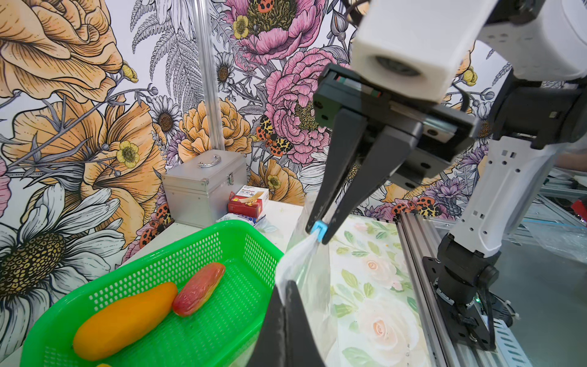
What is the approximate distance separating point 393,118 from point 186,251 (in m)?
0.49

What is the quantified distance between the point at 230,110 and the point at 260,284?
0.60 m

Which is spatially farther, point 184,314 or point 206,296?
point 206,296

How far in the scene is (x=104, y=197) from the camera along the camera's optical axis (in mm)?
484

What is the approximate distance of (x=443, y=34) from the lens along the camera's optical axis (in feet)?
0.20

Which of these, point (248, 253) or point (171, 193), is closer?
point (248, 253)

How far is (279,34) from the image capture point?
65.0 centimetres

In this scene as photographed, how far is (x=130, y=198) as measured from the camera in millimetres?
544

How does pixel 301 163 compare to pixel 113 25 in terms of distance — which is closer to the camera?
pixel 113 25

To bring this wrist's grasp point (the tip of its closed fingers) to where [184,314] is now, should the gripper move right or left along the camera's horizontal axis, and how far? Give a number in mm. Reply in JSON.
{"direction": "left", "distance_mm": 198}

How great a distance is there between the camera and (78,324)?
1.131 ft

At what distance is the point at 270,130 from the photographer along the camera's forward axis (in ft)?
2.57

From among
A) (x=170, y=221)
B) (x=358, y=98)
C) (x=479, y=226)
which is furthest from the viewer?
(x=170, y=221)

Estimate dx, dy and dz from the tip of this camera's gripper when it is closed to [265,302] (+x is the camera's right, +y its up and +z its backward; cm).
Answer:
(-4.7, -20.3, -35.3)

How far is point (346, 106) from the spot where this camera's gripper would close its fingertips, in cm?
11.3

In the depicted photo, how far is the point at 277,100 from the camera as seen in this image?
732 millimetres

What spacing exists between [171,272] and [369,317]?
1.418 ft

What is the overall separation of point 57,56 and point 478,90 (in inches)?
38.07

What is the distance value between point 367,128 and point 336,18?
60.2 cm

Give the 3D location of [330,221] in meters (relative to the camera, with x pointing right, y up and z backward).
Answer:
(0.030, -0.029, -0.145)

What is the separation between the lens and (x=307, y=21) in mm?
615

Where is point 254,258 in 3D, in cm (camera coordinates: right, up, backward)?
(-8.2, -18.8, -50.7)

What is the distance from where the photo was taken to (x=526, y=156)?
1.009ft

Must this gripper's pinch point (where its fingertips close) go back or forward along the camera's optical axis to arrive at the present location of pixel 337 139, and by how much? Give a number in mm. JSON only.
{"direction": "forward", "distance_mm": 47}

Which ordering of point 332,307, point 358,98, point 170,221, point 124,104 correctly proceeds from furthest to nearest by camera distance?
point 170,221 → point 124,104 → point 332,307 → point 358,98

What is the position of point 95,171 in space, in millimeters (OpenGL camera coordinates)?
(-429, 12, -459)

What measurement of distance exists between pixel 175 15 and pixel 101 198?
52.4 cm
